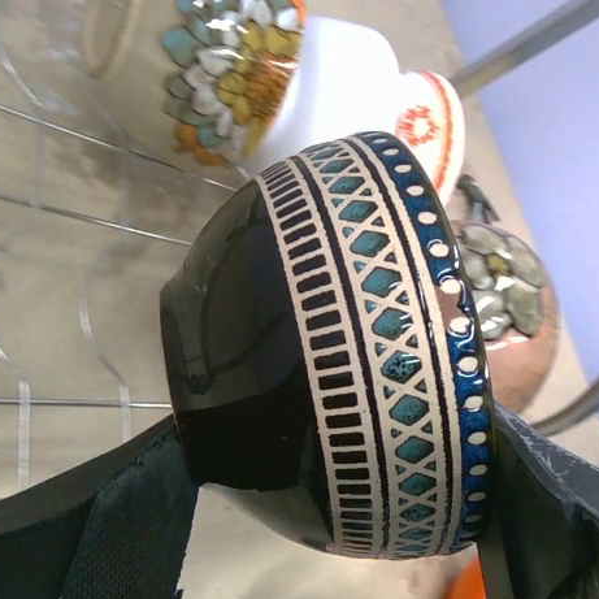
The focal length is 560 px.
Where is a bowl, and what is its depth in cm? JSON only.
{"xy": [331, 395], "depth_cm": 10.0}
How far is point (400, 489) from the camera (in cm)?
10.4
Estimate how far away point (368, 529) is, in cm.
11.0
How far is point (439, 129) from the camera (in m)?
0.328
